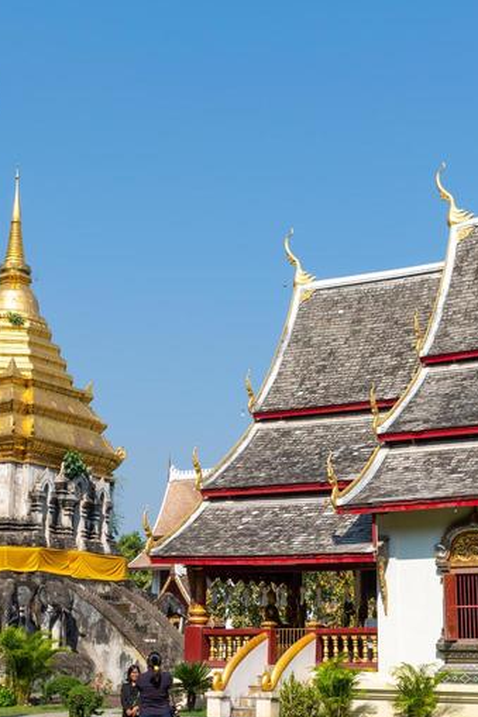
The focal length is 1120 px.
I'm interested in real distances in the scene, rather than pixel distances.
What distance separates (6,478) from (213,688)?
1272cm

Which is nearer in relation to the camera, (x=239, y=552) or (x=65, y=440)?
(x=239, y=552)

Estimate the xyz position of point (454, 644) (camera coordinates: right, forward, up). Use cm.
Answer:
(393, 1993, -521)

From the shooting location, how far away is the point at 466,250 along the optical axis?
2577 centimetres

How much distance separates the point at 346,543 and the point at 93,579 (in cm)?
1229

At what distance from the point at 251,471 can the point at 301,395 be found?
8.54ft

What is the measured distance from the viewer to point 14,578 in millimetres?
30077

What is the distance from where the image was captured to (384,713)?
66.5 feet

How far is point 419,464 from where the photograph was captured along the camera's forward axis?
21620 millimetres

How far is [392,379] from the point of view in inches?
1023

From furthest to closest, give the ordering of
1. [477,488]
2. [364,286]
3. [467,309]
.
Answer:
[364,286]
[467,309]
[477,488]

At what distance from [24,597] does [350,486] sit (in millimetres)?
12127

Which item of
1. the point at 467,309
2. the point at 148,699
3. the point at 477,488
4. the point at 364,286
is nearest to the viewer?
the point at 148,699

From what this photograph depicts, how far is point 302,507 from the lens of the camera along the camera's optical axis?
24.0 m

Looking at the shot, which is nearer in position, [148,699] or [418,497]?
[148,699]

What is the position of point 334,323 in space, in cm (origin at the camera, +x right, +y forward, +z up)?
(247, 2874, 89)

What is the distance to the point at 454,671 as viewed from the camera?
19865 mm

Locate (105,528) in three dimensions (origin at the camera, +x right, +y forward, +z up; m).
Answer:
(-4.11, 34.03, -5.24)

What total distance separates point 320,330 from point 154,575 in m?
22.8

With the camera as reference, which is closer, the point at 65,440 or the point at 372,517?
the point at 372,517

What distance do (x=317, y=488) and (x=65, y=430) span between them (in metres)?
11.9

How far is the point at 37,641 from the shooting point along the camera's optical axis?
24189mm

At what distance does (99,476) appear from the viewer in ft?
113
